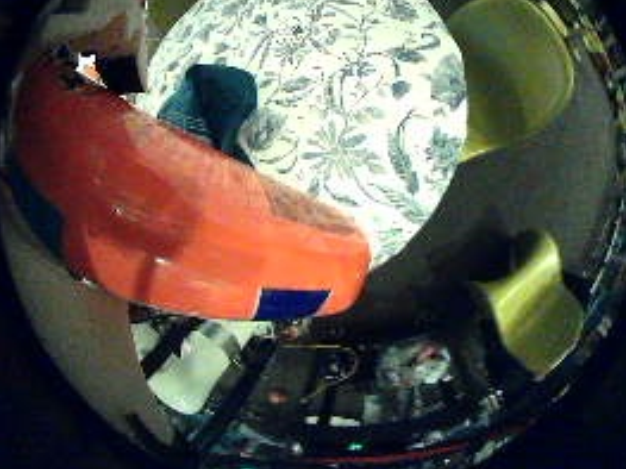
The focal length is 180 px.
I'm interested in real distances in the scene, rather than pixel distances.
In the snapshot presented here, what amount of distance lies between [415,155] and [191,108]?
39.1 centimetres

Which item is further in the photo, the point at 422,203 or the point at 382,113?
the point at 422,203

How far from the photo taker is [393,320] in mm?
1285

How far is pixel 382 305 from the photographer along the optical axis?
126.3 centimetres

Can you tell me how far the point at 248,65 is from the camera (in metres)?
0.242

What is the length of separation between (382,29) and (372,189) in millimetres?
306

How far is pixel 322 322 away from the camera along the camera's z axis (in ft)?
4.678

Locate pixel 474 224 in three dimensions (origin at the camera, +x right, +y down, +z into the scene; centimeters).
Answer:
(105.7, 2.1, 93.0)

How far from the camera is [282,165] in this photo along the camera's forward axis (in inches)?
11.35

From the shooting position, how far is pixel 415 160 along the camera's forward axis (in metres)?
0.237

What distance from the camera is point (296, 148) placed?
274 mm

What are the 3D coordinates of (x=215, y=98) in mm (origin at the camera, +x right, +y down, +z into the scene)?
(-174, -215, 221)

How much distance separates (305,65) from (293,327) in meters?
1.121

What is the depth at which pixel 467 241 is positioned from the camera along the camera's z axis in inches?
38.41

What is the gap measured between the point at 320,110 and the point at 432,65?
0.223 m

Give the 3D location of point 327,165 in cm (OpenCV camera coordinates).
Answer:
(2.3, -10.9, 27.1)

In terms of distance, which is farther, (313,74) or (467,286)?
(467,286)

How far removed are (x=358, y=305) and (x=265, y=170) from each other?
1.260 m

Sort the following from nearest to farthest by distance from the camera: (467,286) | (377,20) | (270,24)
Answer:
(377,20) → (270,24) → (467,286)

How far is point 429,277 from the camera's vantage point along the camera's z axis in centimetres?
111.4

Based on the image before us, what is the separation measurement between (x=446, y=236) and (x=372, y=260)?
1026mm

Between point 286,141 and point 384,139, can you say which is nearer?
point 384,139

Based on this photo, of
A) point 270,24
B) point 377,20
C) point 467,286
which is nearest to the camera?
point 377,20
